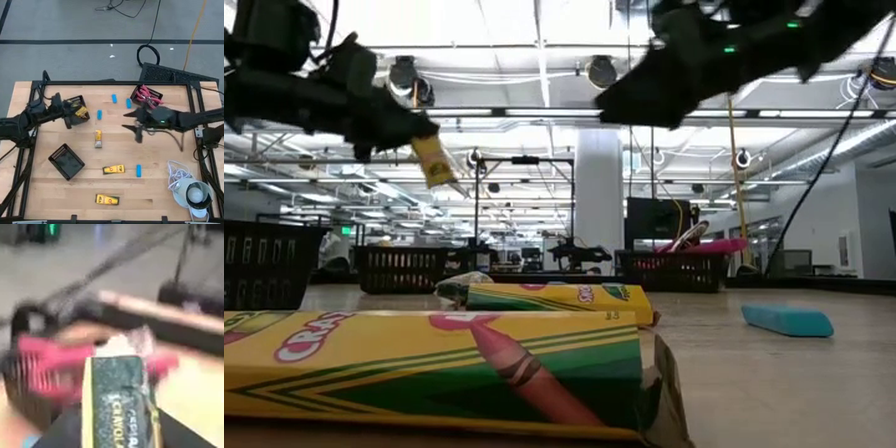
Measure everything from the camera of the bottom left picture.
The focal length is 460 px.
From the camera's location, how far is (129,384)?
8.9 cm

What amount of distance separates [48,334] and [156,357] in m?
0.22

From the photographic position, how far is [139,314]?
799 millimetres

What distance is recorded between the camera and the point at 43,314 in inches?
27.21

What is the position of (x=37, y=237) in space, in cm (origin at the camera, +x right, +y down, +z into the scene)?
(-88.6, -115.4, 535.3)

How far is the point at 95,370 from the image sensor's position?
9.2 cm

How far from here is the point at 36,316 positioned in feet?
2.34

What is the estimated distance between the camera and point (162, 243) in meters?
5.46

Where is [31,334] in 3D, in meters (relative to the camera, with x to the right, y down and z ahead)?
(-0.115, -0.003, 0.642)

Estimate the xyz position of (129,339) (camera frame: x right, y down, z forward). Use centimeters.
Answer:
(1.7, 0.4, 48.8)

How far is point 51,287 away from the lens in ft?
12.94

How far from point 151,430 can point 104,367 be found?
0.056 feet

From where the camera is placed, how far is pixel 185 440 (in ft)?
0.29

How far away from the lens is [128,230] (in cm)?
598.5
